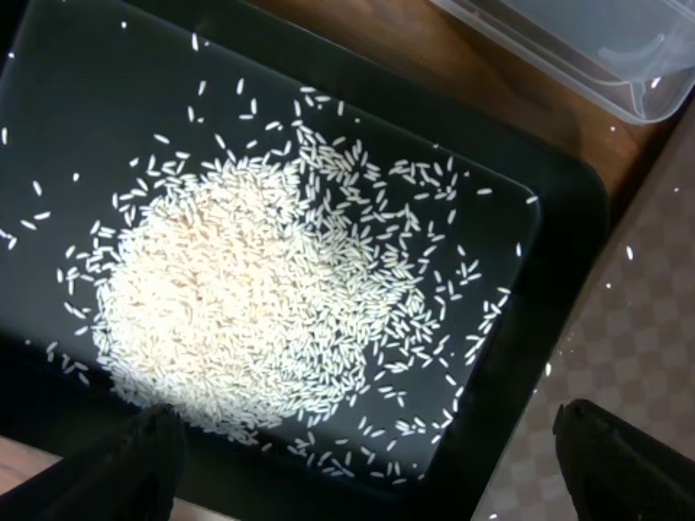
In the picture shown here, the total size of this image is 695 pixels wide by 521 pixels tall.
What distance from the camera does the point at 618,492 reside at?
69 mm

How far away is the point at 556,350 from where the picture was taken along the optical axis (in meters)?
0.226

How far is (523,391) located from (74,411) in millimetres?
198

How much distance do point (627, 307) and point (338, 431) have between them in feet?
0.508

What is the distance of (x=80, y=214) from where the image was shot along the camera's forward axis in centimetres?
21.5

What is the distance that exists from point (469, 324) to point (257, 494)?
124 mm

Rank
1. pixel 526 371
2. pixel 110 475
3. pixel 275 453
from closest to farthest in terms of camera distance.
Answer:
1. pixel 110 475
2. pixel 526 371
3. pixel 275 453

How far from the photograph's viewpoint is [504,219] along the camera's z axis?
0.220 meters

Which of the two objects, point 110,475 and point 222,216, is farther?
point 222,216

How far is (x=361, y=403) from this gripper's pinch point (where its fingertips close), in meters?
0.136

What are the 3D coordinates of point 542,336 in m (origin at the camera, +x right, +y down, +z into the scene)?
(0.086, 0.034, 0.205)

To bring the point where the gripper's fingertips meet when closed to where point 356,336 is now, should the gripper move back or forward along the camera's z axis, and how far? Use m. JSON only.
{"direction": "forward", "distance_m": 0.128}

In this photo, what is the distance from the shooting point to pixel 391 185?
0.712 feet

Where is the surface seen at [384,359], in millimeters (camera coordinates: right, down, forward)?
(18, 47, 225)

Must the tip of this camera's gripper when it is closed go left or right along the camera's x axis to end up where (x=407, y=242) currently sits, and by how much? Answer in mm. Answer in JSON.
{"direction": "right", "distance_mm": 25}

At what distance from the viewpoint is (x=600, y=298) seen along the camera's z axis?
0.224 metres

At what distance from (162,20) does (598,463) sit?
228 mm

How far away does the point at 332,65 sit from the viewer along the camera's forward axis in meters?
0.190

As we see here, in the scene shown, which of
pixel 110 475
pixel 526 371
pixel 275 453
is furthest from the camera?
pixel 275 453

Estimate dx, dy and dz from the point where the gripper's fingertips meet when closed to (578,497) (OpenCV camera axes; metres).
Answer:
(0.038, 0.008, -0.013)

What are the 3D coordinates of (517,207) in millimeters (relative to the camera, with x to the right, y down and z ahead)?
(81, -25, 220)

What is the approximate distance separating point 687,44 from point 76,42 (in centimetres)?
25.2

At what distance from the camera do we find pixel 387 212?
0.218 meters

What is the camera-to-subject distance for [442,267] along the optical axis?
22.1 centimetres

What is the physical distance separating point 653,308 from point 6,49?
12.64 inches

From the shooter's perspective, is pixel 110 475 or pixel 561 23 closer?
pixel 110 475
